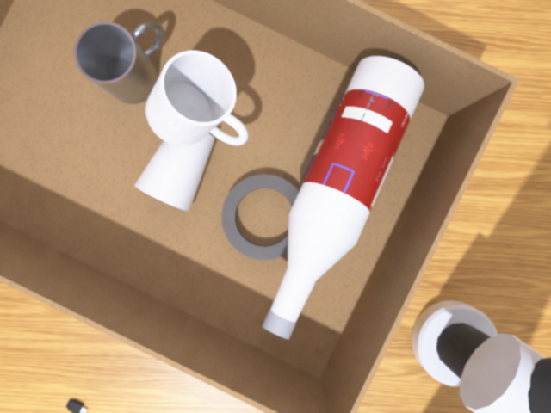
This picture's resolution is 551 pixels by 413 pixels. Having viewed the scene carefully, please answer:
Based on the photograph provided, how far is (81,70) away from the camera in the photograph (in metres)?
0.517

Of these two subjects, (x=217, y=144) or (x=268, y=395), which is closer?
(x=268, y=395)

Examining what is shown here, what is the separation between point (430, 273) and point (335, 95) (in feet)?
0.885

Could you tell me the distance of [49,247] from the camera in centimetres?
60.8

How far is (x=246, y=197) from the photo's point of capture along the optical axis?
0.617 metres

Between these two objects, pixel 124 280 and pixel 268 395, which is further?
pixel 124 280

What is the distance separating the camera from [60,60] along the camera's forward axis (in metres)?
0.618

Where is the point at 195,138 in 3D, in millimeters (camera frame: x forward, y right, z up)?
(522, -90, 76)

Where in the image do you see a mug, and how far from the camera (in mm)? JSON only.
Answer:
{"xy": [195, 99], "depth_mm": 554}

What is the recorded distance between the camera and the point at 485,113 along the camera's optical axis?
0.484 m

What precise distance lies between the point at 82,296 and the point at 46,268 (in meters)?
0.065

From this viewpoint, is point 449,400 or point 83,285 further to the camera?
point 449,400

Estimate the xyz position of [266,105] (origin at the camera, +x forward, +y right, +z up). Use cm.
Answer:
(61.8, -1.2, 13.5)

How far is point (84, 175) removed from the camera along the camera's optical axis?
2.024ft

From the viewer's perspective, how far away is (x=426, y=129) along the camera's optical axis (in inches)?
24.31

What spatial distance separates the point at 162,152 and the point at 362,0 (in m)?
0.336

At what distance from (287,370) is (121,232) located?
0.925 feet

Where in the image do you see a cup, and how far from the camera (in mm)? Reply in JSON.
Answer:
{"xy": [176, 172], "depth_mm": 549}

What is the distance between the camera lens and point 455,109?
0.585 metres
